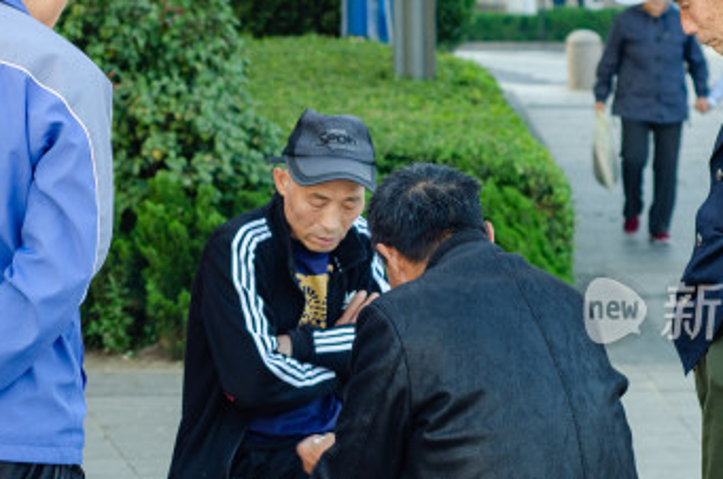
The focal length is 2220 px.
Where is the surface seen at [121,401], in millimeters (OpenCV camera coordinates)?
(-1061, 719, 9791)

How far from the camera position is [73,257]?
372 cm

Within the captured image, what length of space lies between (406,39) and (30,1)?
11.2 m

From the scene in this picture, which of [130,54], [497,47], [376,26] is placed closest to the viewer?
[130,54]

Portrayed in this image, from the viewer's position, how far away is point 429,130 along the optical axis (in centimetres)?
1188

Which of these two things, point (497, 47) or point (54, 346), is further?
point (497, 47)

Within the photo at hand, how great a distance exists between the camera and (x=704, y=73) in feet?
46.3

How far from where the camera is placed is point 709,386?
4735 millimetres

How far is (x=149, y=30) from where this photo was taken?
10.9 m

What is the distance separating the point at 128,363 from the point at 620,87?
462cm

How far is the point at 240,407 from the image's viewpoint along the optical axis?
5.03 meters

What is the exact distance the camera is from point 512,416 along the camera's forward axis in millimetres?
3927

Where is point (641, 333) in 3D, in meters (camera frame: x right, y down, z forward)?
(1.42, 0.48, 11.41)

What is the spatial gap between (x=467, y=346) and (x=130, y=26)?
7.15 metres

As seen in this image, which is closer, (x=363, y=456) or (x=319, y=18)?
(x=363, y=456)

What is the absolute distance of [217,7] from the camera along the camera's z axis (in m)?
11.2

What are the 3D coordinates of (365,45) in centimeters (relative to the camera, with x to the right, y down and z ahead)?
(3, -155, 1784)

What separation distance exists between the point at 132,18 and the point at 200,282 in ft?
19.9

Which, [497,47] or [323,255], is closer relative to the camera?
[323,255]

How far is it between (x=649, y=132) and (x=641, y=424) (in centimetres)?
485

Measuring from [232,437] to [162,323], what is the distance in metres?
5.64

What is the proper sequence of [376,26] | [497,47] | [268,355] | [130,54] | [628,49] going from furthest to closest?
[497,47]
[376,26]
[628,49]
[130,54]
[268,355]

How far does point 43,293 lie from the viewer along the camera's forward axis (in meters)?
3.69
